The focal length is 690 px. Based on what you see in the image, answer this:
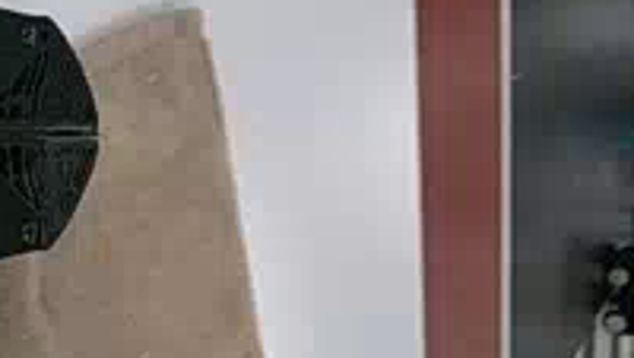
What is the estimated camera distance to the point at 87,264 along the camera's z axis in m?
0.308

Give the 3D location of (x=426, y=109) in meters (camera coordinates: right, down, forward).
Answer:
(0.397, -0.256, 2.475)

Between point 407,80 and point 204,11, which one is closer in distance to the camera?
point 204,11

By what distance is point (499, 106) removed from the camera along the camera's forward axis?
308.3 centimetres

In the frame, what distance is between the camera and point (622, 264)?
5250mm

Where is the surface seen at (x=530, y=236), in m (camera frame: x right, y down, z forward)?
(1.146, 0.301, 3.683)

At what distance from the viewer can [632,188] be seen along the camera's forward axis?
5.868 meters

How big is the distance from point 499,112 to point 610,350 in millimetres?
3384

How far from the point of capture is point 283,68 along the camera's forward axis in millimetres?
414

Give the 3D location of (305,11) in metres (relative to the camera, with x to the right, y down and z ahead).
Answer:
(-0.007, -0.105, 0.422)

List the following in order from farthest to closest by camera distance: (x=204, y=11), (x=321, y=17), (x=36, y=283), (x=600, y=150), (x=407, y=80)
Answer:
(x=600, y=150) > (x=407, y=80) > (x=321, y=17) > (x=204, y=11) > (x=36, y=283)

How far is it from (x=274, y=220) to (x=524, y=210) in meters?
3.303

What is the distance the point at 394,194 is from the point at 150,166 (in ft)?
0.825

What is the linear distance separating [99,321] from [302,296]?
0.169m

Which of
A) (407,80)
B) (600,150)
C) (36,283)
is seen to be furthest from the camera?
(600,150)

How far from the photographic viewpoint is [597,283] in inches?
201.60

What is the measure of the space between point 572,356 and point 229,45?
15.721 ft

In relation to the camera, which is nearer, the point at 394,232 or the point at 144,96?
the point at 144,96

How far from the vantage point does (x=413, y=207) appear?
1.851 ft

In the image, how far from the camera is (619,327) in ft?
17.370

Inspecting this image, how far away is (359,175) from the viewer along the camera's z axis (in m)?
0.495

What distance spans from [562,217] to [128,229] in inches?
162.98

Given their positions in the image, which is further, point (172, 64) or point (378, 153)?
point (378, 153)
